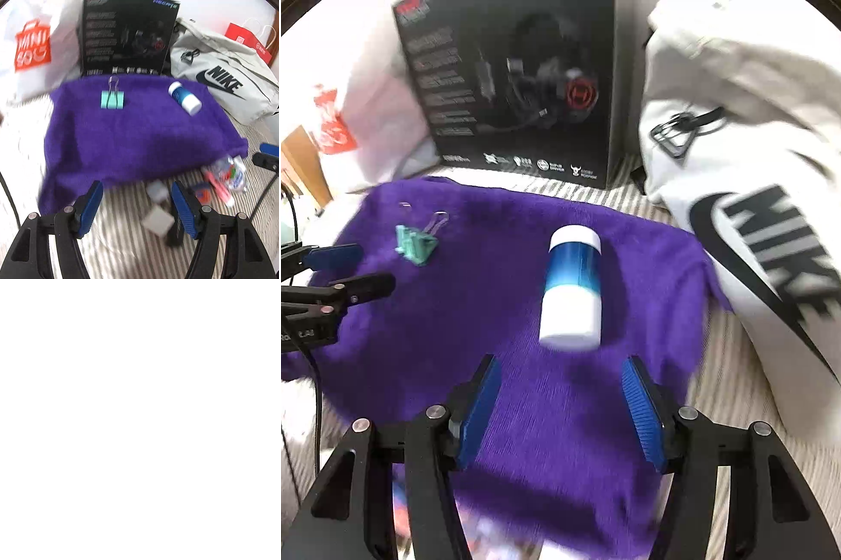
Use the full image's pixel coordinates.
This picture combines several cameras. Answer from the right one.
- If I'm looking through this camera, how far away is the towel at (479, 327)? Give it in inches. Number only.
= 7.0
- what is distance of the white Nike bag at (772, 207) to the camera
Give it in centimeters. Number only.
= 10.6
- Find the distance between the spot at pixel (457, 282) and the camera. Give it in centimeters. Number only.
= 19.9
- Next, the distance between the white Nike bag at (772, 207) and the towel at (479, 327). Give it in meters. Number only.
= 0.201
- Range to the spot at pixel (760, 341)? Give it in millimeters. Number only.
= 134
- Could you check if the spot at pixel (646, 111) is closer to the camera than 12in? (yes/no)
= Yes.
